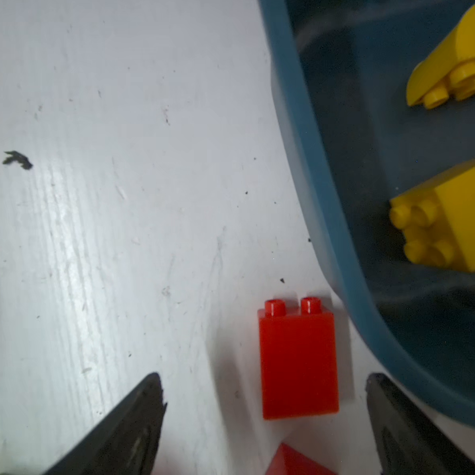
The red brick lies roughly 0.027 m from the fingertips.
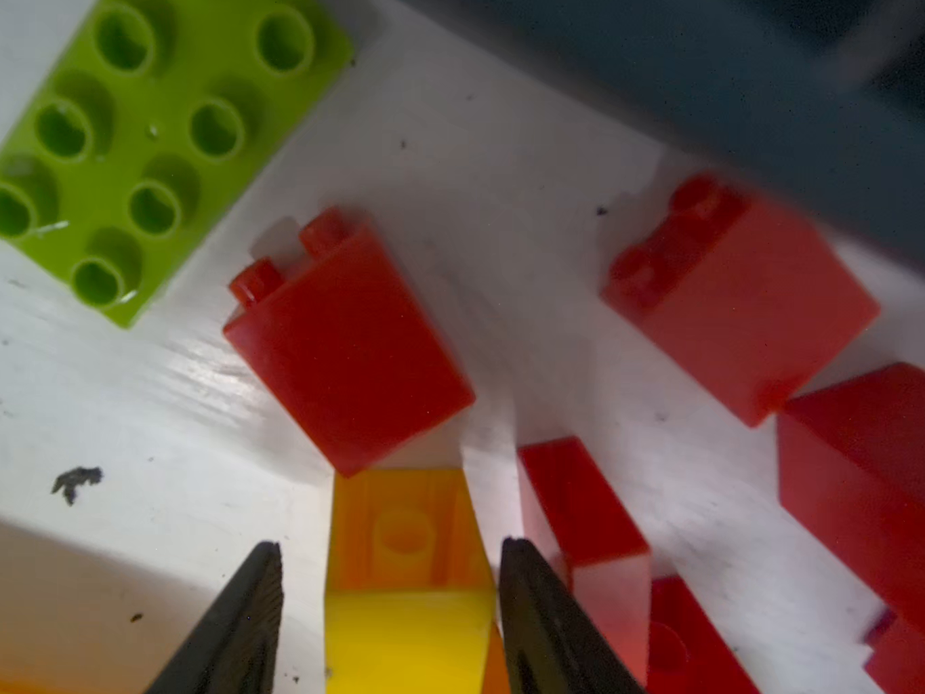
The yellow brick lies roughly 0.015 m from the fingertips.
